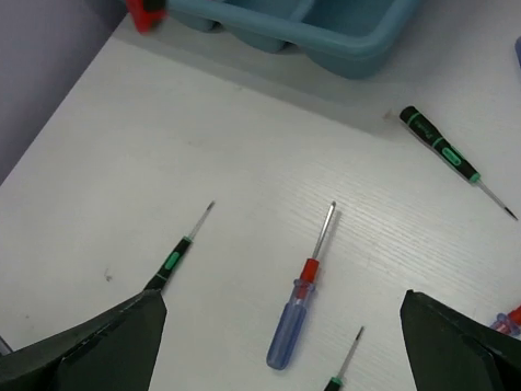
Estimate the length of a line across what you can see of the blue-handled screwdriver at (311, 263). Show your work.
Physical span: about 16.2 cm
Endpoints: (274, 368), (334, 201)
Span in the image = sqrt((334 - 274)^2 + (368 - 201)^2) = 177 px
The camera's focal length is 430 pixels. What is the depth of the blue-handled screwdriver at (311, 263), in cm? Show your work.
Distance = focal length * physical span / span in the image = 430 * 16.2 / 177 = 39.4 cm
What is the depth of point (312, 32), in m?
0.387
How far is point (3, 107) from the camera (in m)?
0.623
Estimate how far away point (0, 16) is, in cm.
57.5
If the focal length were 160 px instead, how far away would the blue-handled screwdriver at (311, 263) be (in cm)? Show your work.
Distance = focal length * physical span / span in the image = 160 * 16.2 / 177 = 14.6 cm
